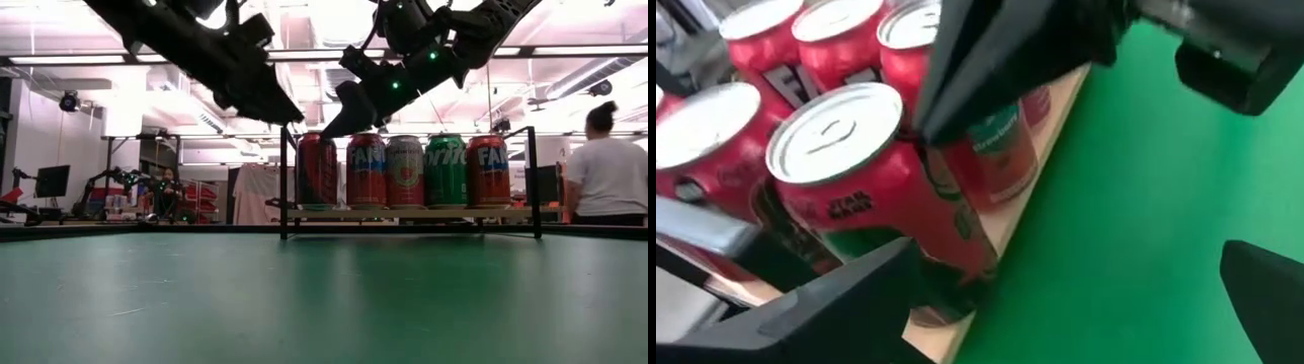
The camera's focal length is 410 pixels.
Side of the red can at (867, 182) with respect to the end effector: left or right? left
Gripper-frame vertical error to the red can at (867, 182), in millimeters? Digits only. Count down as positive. -4
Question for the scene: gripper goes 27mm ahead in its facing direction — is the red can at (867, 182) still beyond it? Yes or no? yes
